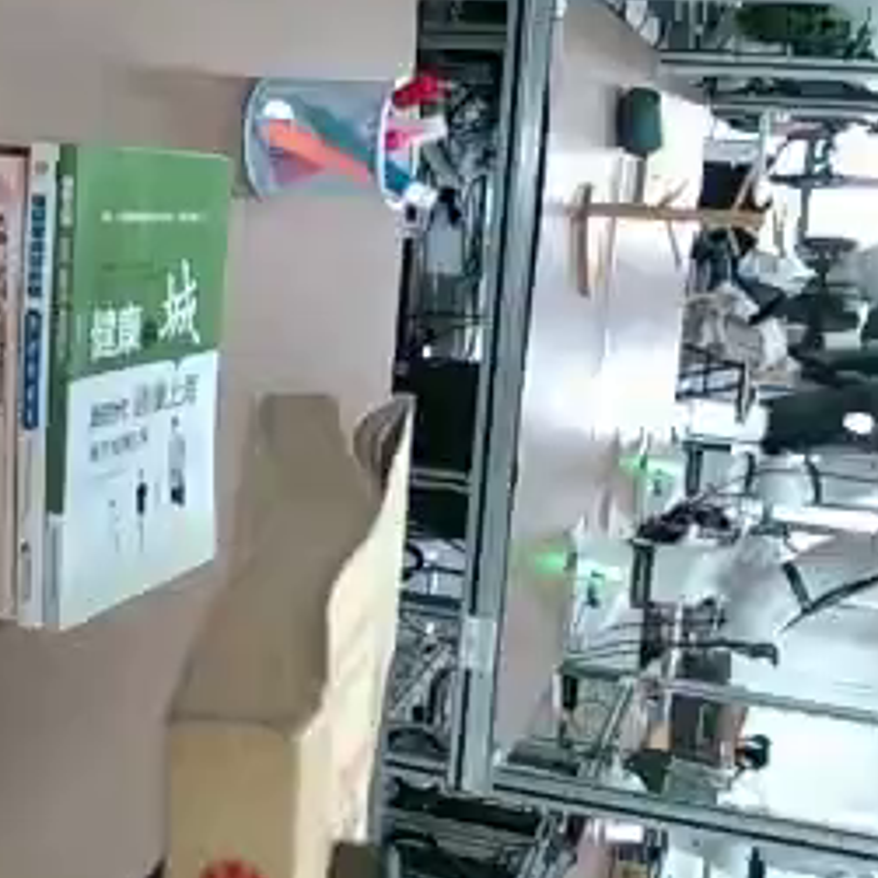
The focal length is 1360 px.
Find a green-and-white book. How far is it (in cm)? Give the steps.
Location: (141, 243)
Opposite edges: (126, 596), (144, 152)
Size in pixels = sqrt((144 - 126)**2 + (596 - 152)**2) = 444 px
True size ~ 23.3 cm
Distance from the camera = focal length * true size / size in pixels = 1360 * 23.3 / 444 = 71.4 cm
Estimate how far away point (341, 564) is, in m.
0.123
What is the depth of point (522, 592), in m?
2.109
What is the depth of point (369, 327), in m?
1.216
